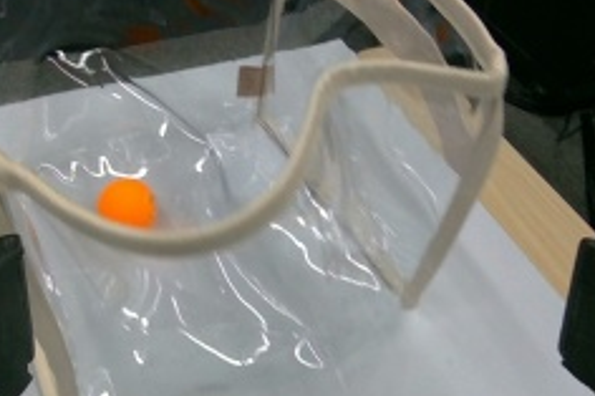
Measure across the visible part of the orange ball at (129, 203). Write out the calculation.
True size ≈ 3.8 cm
Opposite edges: (97, 203), (155, 203)
Size in pixels = 155 − 97 = 58 px
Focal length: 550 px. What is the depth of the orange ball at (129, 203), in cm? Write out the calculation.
Depth = focal length × true size ÷ size in pixels = 550 × 3.8 ÷ 58 = 36.0 cm
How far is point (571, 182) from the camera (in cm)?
137.3
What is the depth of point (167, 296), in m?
0.356
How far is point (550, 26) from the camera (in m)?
1.349
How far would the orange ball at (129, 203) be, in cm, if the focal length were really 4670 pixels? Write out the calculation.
Depth = focal length × true size ÷ size in pixels = 4670 × 3.8 ÷ 58 = 306.0 cm
